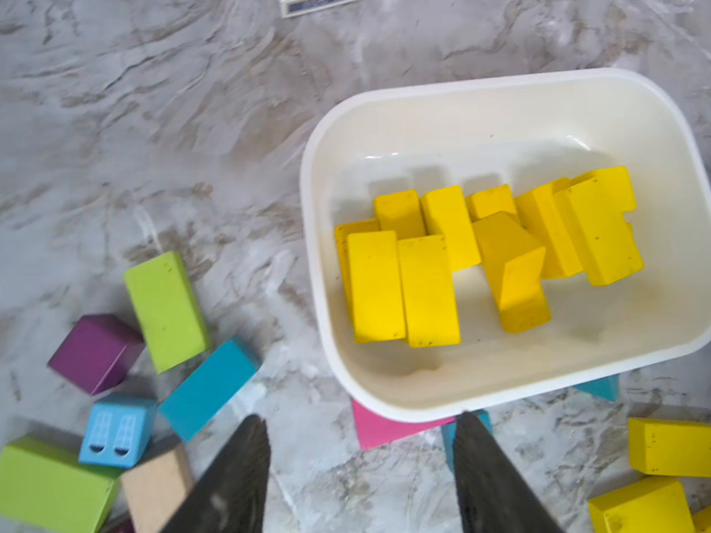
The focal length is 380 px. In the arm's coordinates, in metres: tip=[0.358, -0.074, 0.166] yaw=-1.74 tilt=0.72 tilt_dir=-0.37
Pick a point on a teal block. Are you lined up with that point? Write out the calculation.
Teal block: at (197, 399)
Where the gripper would land if lowered straight down: (331, 377)
Gap right in the image ~ -0.068 m
Gap up in the image ~ -0.015 m
Image right, in the arm's axes = (cos(yaw), sin(yaw)) = (cos(-1.74), sin(-1.74)) = (-0.168, -0.986)
Image up, in the arm's axes = (-sin(yaw), cos(yaw)) = (0.986, -0.168)
Move = gap right * image right + gap up * image up = -0.068 * (-0.168, -0.986) + (-0.015) * (0.986, -0.168) = (-0.003, 0.070) m
Target = tip + move = (0.358, -0.074) + (-0.003, 0.070) = (0.355, -0.004) m
Distance to move = sqrt((-0.003)**2 + 0.070**2) = 0.070 m
Lined up (within 0.02 m)? 0.070 >= 0.02, so no
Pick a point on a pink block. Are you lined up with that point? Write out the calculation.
Pink block: at (378, 431)
Where the gripper would land if lowered straight down: (331, 377)
Gap right in the image ~ 0.034 m
Gap up in the image ~ -0.036 m
Image right, in the arm's axes = (cos(yaw), sin(yaw)) = (cos(-1.74), sin(-1.74)) = (-0.168, -0.986)
Image up, in the arm's axes = (-sin(yaw), cos(yaw)) = (0.986, -0.168)
Move = gap right * image right + gap up * image up = 0.034 * (-0.168, -0.986) + (-0.036) * (0.986, -0.168) = (-0.041, -0.027) m
Target = tip + move = (0.358, -0.074) + (-0.041, -0.027) = (0.317, -0.101) m
Distance to move = sqrt((-0.041)**2 + (-0.027)**2) = 0.049 m
Lined up (within 0.02 m)? 0.049 >= 0.02, so no
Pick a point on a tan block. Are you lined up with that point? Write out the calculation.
Tan block: at (155, 485)
Where the gripper would land if lowered straight down: (331, 377)
Gap right in the image ~ -0.088 m
Gap up in the image ~ -0.057 m
Image right, in the arm's axes = (cos(yaw), sin(yaw)) = (cos(-1.74), sin(-1.74)) = (-0.168, -0.986)
Image up, in the arm's axes = (-sin(yaw), cos(yaw)) = (0.986, -0.168)
Move = gap right * image right + gap up * image up = -0.088 * (-0.168, -0.986) + (-0.057) * (0.986, -0.168) = (-0.041, 0.096) m
Target = tip + move = (0.358, -0.074) + (-0.041, 0.096) = (0.317, 0.022) m
Distance to move = sqrt((-0.041)**2 + 0.096**2) = 0.104 m
Lined up (within 0.02 m)? 0.104 >= 0.02, so no
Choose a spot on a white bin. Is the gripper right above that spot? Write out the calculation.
White bin: at (526, 130)
Where the gripper would land if lowered straight down: (331, 377)
Gap right in the image ~ 0.142 m
Gap up in the image ~ 0.147 m
Image right, in the arm's axes = (cos(yaw), sin(yaw)) = (cos(-1.74), sin(-1.74)) = (-0.168, -0.986)
Image up, in the arm's axes = (-sin(yaw), cos(yaw)) = (0.986, -0.168)
Move = gap right * image right + gap up * image up = 0.142 * (-0.168, -0.986) + 0.147 * (0.986, -0.168) = (0.121, -0.165) m
Target = tip + move = (0.358, -0.074) + (0.121, -0.165) = (0.479, -0.239) m
Distance to move = sqrt(0.121**2 + (-0.165)**2) = 0.205 m
Lined up (within 0.02 m)? 0.205 >= 0.02, so no
